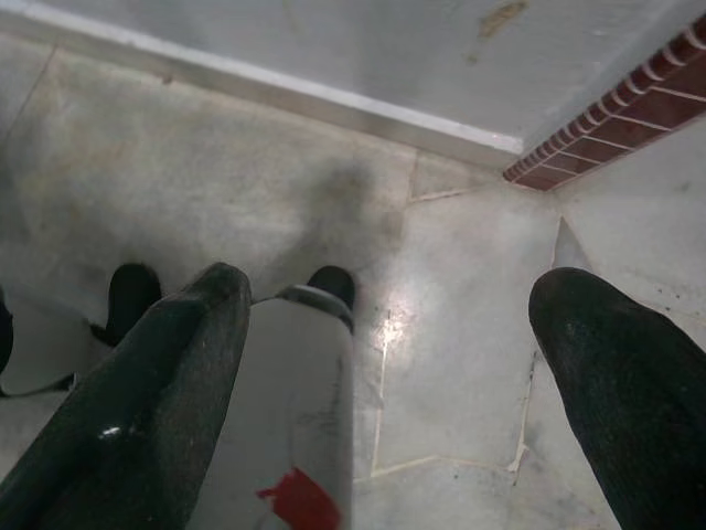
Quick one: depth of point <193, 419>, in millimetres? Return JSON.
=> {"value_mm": 69}
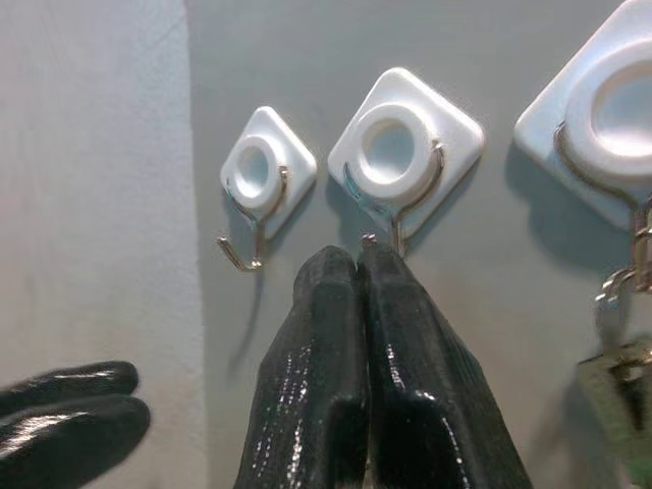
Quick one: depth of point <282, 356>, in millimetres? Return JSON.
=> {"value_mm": 62}
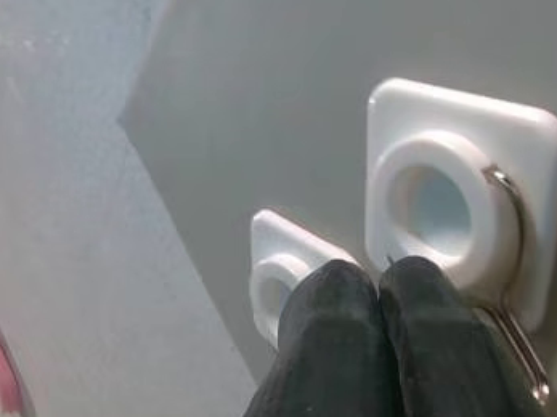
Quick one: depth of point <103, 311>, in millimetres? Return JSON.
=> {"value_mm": 319}
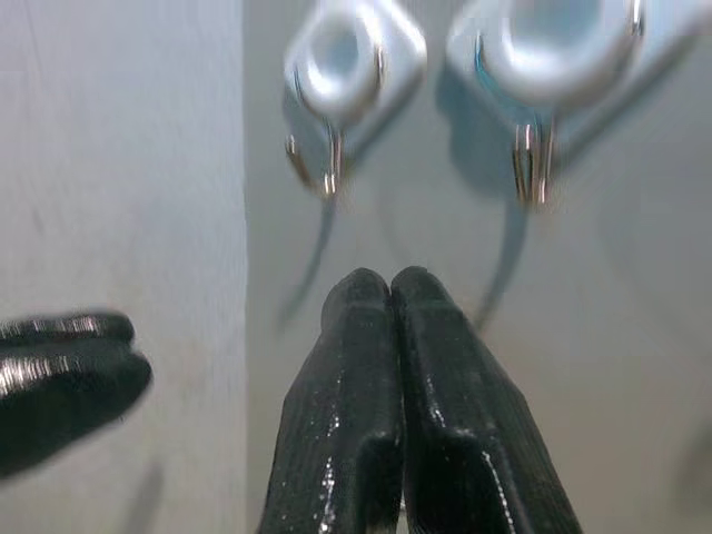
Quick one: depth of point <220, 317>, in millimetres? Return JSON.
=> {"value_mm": 170}
